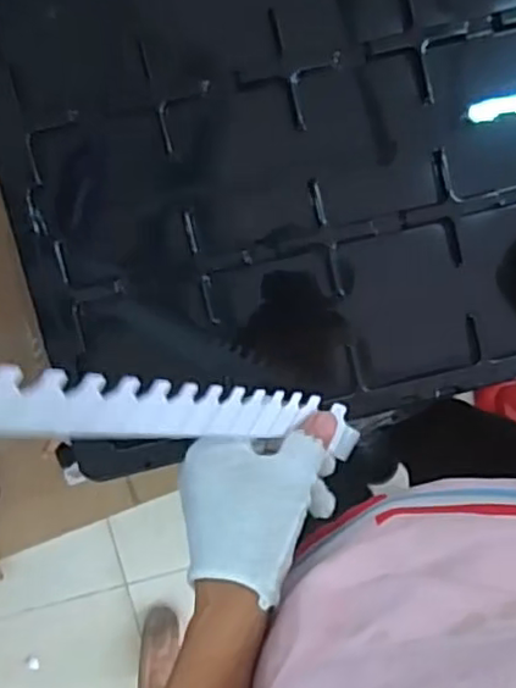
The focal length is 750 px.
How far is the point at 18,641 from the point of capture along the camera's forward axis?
131.1cm

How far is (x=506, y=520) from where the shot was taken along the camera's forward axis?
0.381m

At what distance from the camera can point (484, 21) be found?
458 mm

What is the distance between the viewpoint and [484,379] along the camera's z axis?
18.45 inches

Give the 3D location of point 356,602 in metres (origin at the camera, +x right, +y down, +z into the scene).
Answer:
(0.047, 0.123, 0.351)

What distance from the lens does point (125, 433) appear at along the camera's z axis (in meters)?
0.332

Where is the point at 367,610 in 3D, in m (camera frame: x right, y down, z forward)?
(0.051, 0.123, 0.339)

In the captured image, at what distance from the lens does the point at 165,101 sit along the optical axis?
471 millimetres

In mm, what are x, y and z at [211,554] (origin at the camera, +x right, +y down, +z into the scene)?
(-24, 112, 397)

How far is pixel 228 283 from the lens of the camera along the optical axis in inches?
18.98

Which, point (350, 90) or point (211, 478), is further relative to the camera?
point (350, 90)

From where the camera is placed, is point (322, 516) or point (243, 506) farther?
point (322, 516)

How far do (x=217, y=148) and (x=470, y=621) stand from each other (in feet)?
1.032

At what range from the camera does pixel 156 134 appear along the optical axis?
475 millimetres

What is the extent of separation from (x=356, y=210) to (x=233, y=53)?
0.121 metres

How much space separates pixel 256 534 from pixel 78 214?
225mm

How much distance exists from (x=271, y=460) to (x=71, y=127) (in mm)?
237

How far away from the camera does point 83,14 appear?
18.49 inches

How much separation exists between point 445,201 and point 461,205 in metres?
0.010

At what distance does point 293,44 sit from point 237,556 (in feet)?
1.002

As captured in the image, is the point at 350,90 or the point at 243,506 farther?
the point at 350,90
